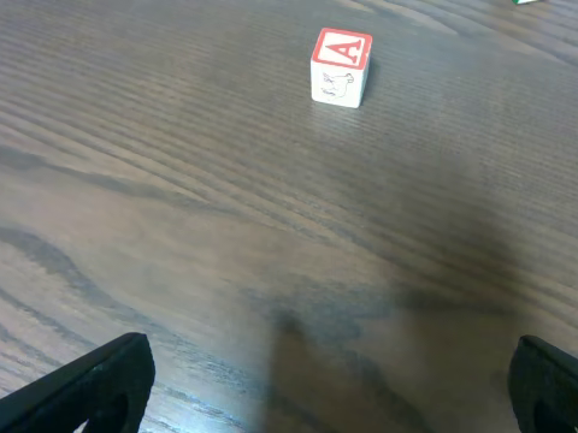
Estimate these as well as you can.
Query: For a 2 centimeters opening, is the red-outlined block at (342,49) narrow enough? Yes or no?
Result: No.
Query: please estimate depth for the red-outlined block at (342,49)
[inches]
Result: About 8.7 inches.
